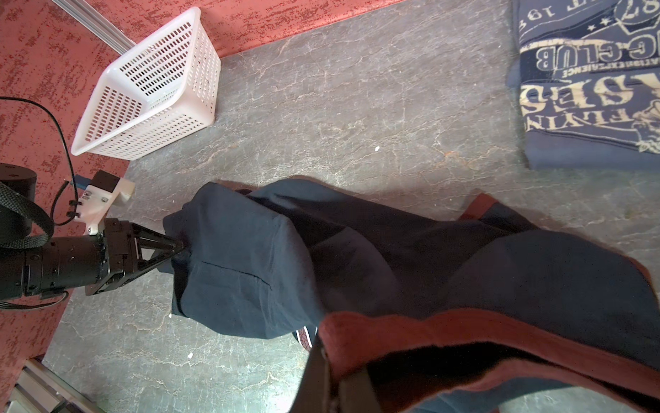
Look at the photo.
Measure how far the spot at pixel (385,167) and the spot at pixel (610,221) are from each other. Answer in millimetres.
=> Approx. 226 millimetres
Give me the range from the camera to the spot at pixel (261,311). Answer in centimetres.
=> Approx. 32.1 centimetres
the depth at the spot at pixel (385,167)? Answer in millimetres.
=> Approx. 336 millimetres
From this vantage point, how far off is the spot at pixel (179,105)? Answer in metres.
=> Approx. 0.446 metres
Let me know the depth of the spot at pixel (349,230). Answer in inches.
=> Approx. 11.6 inches
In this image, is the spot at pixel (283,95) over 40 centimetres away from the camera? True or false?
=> True
